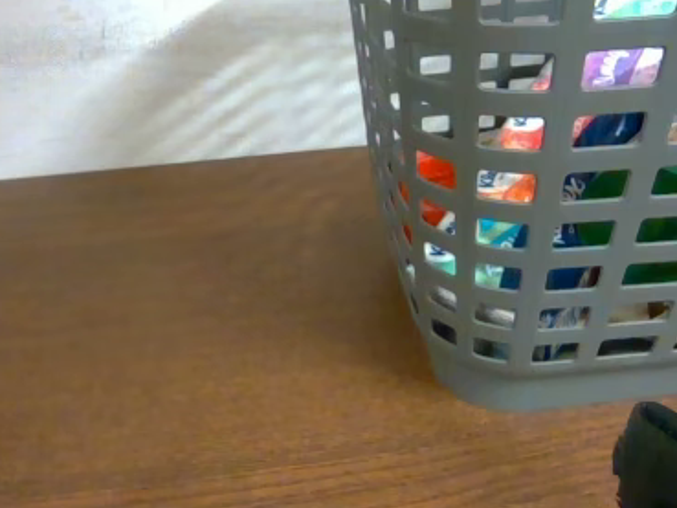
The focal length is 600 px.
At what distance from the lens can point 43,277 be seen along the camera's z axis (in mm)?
448

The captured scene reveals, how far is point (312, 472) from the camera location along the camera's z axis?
11.65 inches

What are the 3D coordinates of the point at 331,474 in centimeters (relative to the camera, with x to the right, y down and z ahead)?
(-0.4, 10.7, 29.5)

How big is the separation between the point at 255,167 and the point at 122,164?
0.144 m

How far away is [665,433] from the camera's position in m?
0.085

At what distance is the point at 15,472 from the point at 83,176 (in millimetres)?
369

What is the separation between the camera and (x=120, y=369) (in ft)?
1.184

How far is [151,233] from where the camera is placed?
0.496 meters

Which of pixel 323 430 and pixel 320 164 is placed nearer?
pixel 323 430

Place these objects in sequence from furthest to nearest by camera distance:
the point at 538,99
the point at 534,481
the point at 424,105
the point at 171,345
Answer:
the point at 171,345, the point at 534,481, the point at 424,105, the point at 538,99

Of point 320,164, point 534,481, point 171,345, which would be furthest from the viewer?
point 320,164

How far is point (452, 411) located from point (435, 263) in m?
0.097

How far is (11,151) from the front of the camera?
59.1 cm

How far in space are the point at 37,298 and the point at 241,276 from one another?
150mm

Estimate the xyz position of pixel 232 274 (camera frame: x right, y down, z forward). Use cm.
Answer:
(-7.9, 1.5, 44.1)

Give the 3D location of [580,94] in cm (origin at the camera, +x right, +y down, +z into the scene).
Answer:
(7.9, -5.2, 19.7)

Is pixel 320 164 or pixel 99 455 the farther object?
pixel 320 164

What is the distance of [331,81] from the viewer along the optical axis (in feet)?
1.929

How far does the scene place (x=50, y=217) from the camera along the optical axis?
1.741 ft

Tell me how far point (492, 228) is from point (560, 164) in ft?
0.156

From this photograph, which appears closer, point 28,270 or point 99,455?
point 99,455

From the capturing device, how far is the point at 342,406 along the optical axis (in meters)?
0.330

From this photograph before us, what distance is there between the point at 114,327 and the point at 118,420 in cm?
8.5
